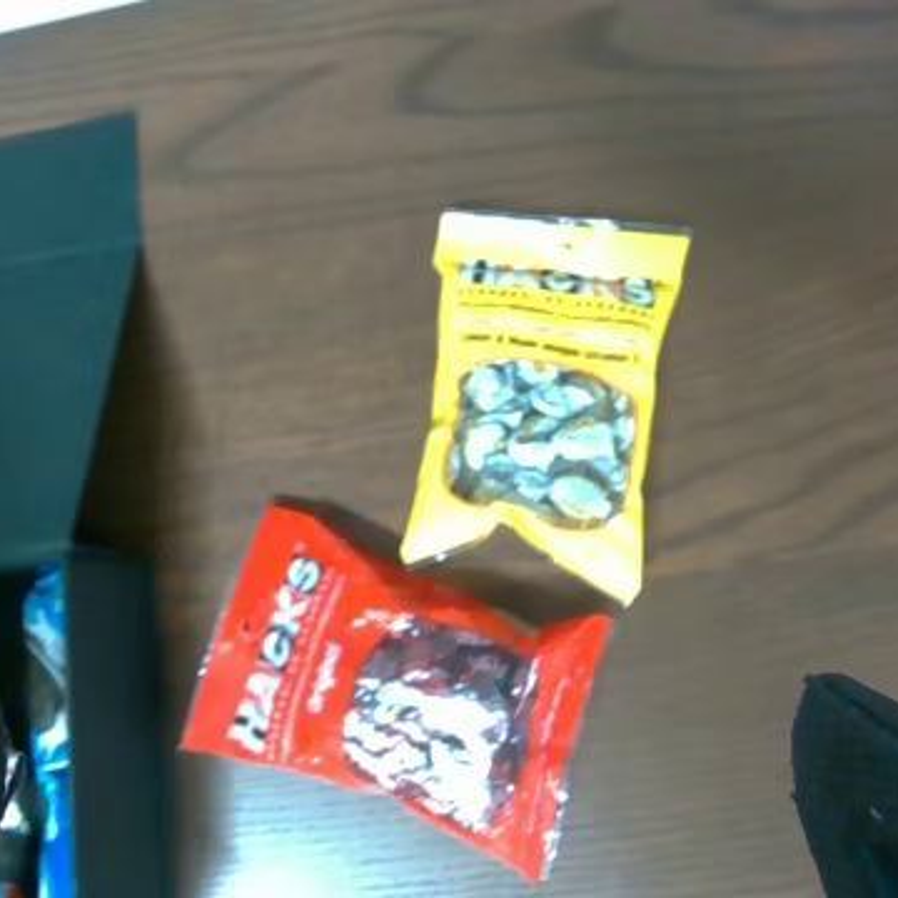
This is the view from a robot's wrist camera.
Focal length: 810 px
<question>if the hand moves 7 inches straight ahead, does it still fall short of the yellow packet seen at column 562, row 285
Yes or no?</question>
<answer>yes</answer>
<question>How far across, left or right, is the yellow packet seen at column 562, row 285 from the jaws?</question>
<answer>right 0.078 meters</answer>
